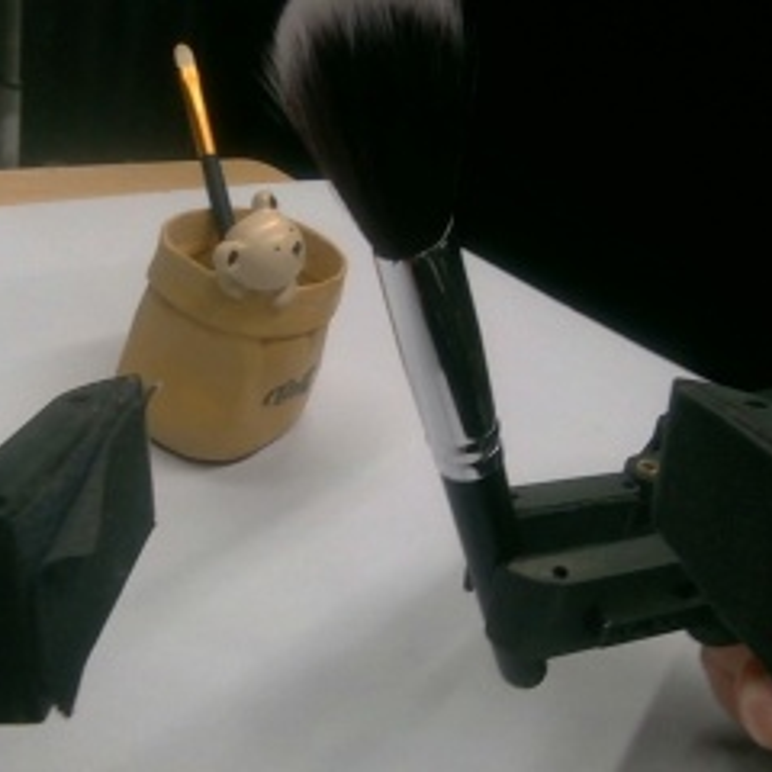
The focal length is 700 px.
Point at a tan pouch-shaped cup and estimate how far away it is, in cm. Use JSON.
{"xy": [220, 349], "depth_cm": 25.0}
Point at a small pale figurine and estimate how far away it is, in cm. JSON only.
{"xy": [258, 252], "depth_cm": 22.3}
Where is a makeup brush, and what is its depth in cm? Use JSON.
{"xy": [368, 75], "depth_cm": 8.2}
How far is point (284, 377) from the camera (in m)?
0.269
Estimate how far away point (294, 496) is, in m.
0.278
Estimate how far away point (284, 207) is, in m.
0.541
